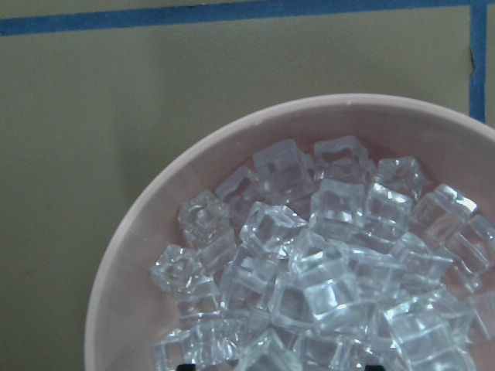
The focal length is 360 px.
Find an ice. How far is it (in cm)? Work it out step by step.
Position in the image: (175, 272)
Edges: (162, 290), (192, 251)
Apparent span = √((192 - 162)² + (290 - 251)²) = 49 px
Physical span ≈ 2.4 cm
Depth = focal length · physical span / apparent span = 360 · 2.4 / 49 = 17.6 cm
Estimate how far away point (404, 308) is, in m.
0.164
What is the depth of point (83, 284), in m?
0.234
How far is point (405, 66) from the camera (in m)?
0.215
